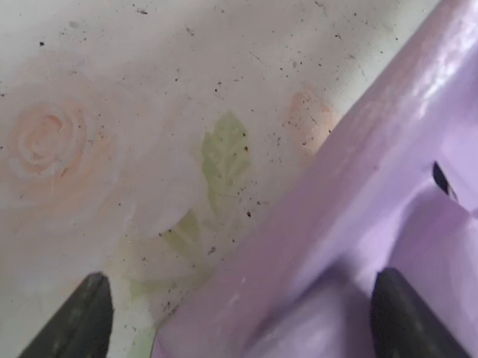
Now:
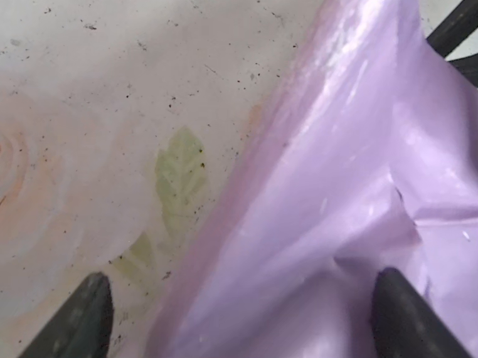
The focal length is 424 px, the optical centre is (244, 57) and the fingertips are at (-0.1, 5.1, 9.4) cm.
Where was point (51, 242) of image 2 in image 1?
[107, 213]
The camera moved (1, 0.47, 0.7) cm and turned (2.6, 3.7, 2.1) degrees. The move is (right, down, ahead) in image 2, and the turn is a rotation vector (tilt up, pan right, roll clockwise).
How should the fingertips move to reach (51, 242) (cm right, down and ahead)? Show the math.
Match in image 1: (107, 213)
Lens distortion: small
Without the rotation = (107, 213) rotated by (-2.6, -3.7, -2.1) degrees = (80, 245)
Parallax in x = 80 - 51 = 29 px
Pixels from centre = 80 - 244 = -164 px
Depth = (focal length * move right - pixels from centre * move ahead) / parallax = (424 * 1 - (-164) * 0.7) / 29 = (424 - (-114.8)) / 29 = 538.8 / 29 = 18.6 cm
Right of the camera ~ -8.5 cm
Down from the camera ~ 7.6 cm
From the fingertips = (right, down, depth) - fingertips = (-8.5, 7.6, 18.6) - (-0.1, 5.1, 9.4) = (-8.4, 2.5, 9.2) cm
Would closing now pinch that exact spot? no
